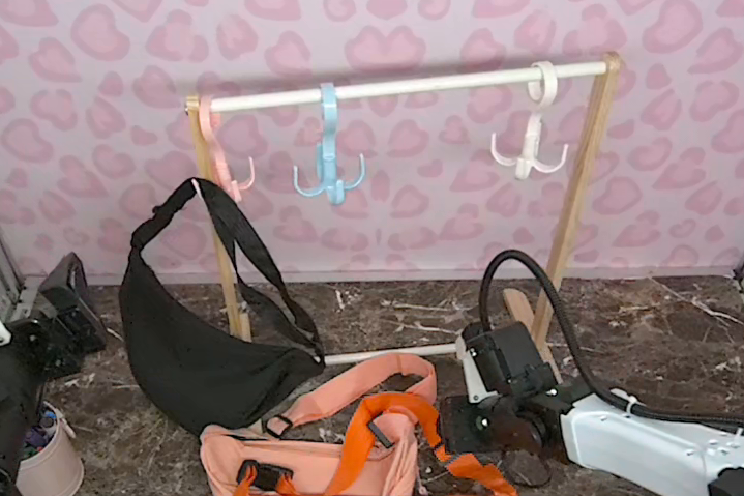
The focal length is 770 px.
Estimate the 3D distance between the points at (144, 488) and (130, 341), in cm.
20.1
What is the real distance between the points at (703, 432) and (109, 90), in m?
0.824
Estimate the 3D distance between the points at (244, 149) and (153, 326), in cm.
28.2
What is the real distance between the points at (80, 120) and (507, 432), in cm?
70.7
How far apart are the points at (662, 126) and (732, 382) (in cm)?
37.3
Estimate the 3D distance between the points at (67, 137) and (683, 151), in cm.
86.6
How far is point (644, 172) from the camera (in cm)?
112.3
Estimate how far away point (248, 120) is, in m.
1.062
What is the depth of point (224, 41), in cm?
98.1
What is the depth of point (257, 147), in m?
1.092
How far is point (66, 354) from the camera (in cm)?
59.2
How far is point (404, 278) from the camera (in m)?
1.240
